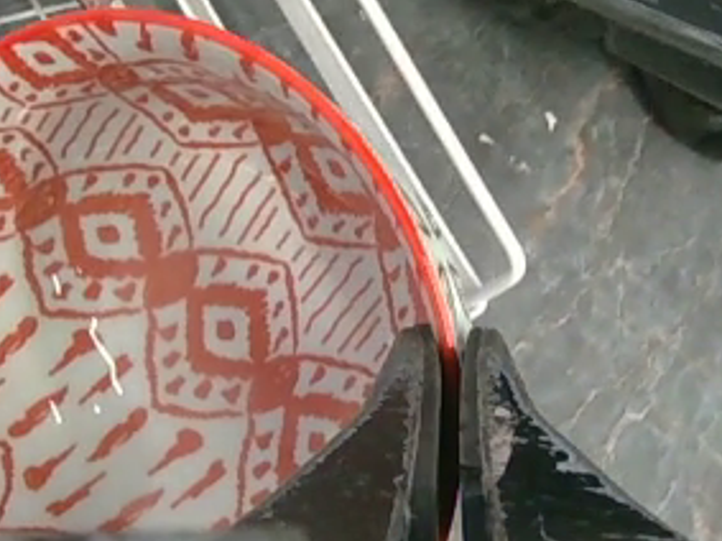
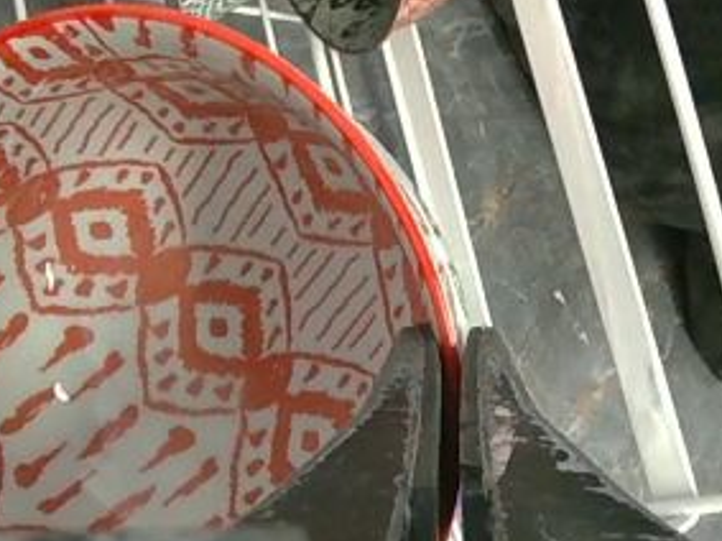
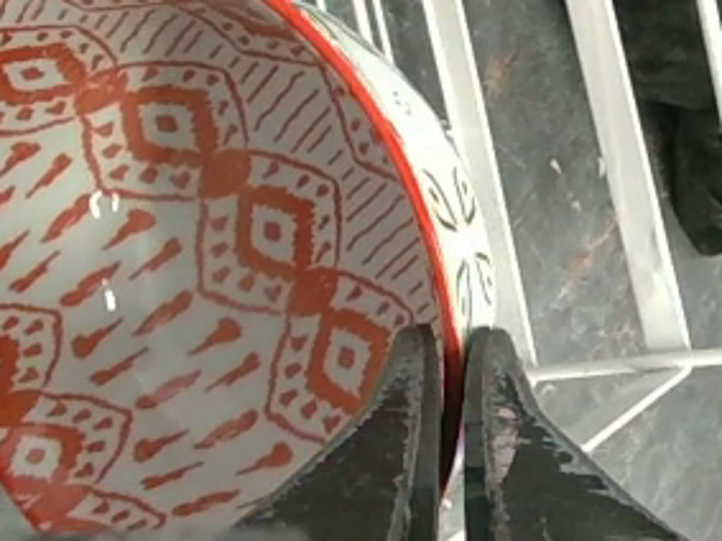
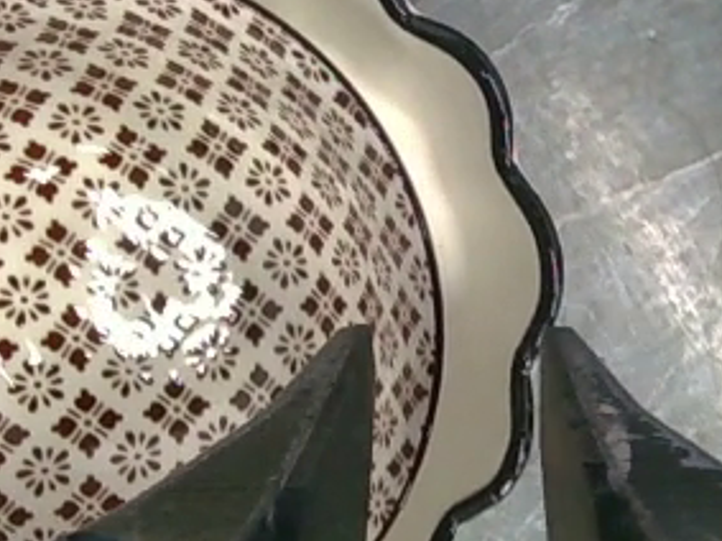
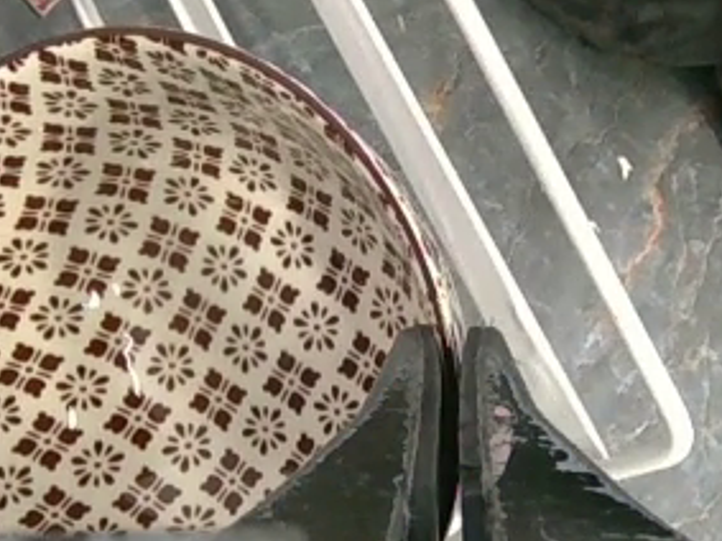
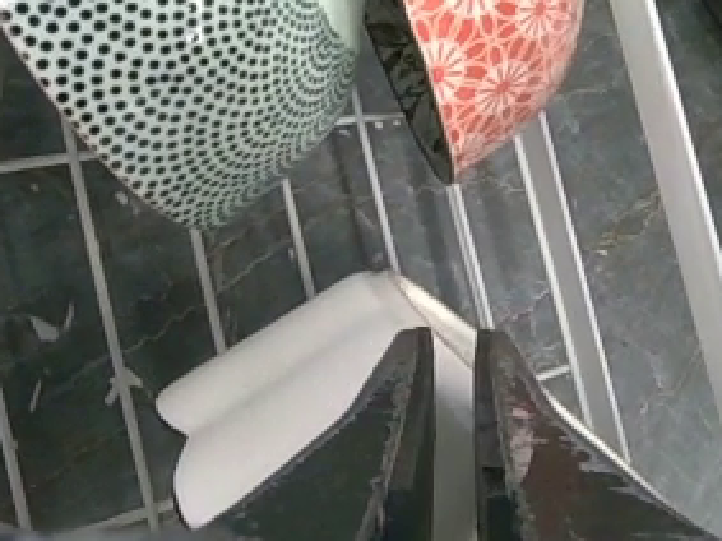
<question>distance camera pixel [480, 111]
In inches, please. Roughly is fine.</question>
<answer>8 inches.</answer>
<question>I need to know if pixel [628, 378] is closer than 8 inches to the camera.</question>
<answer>No.</answer>
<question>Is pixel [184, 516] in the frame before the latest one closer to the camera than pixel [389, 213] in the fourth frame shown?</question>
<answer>No.</answer>
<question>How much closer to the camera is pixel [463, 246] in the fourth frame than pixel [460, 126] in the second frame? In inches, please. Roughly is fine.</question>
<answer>10 inches.</answer>
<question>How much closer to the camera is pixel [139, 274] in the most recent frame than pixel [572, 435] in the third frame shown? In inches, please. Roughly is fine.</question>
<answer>6 inches.</answer>
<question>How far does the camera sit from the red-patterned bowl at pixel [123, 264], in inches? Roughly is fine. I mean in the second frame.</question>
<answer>8 inches.</answer>
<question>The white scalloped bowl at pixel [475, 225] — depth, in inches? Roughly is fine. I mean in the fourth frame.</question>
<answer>7 inches.</answer>
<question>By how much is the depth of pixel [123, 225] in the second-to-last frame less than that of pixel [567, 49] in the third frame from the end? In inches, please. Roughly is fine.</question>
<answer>1 inch.</answer>
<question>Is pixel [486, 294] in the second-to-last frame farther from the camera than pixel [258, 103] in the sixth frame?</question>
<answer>Yes.</answer>
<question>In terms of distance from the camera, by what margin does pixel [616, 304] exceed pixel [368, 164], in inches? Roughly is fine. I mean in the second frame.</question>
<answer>5 inches.</answer>
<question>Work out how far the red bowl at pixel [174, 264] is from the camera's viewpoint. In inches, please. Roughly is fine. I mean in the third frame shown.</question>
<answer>8 inches.</answer>
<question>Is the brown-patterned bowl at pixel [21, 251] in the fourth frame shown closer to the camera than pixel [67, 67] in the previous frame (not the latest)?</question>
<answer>No.</answer>
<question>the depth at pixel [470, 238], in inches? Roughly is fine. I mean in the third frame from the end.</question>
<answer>7 inches.</answer>
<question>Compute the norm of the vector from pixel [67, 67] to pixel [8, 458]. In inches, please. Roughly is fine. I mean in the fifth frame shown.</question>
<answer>3 inches.</answer>
